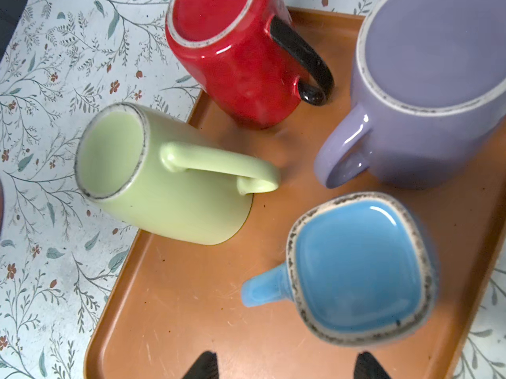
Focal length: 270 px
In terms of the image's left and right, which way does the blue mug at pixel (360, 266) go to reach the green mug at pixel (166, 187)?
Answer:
left
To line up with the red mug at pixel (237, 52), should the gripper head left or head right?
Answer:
left
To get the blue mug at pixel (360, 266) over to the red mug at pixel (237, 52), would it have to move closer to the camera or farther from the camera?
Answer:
farther
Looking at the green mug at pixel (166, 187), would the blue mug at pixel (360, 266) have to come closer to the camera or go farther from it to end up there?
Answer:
farther
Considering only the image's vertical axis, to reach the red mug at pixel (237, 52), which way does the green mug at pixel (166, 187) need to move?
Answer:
up
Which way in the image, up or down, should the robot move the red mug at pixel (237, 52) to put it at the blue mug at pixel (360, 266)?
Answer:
down
